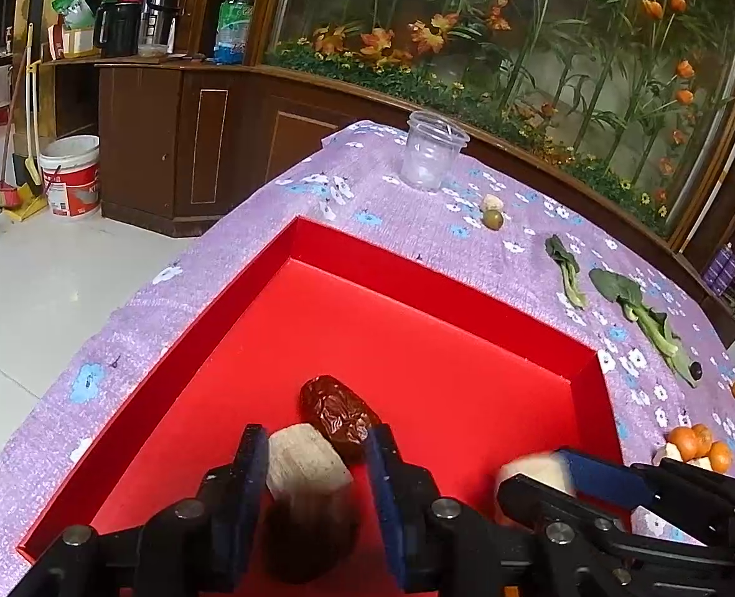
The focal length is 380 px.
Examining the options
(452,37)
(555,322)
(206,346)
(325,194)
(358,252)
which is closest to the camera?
(206,346)

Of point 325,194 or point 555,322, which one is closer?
point 555,322

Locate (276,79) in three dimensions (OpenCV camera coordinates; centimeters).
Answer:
(-29.4, -78.5, 116.9)

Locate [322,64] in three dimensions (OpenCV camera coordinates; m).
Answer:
(-0.132, -0.837, 1.172)

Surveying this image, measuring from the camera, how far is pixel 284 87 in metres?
1.183

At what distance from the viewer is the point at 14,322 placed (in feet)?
2.838

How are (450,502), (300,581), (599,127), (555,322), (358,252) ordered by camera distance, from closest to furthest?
1. (450,502)
2. (300,581)
3. (358,252)
4. (555,322)
5. (599,127)

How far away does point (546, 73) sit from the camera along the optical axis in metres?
1.091

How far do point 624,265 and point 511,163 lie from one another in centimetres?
76.9

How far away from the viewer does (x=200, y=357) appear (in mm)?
165

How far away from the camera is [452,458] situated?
17.7 centimetres

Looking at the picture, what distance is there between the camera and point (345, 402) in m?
0.156

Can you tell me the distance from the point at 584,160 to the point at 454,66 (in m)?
0.588

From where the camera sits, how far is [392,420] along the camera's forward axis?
0.184 metres

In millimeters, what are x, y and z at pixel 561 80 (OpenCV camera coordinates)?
(720, -795, 1094)

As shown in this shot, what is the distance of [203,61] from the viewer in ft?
3.584

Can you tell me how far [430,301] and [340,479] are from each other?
0.151 metres

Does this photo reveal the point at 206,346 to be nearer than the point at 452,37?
Yes

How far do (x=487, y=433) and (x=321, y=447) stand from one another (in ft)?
0.357

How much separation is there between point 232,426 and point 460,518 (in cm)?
11.3

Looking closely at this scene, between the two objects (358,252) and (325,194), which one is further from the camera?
(325,194)

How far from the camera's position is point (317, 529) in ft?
0.359

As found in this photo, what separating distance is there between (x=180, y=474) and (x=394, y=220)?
0.973 feet
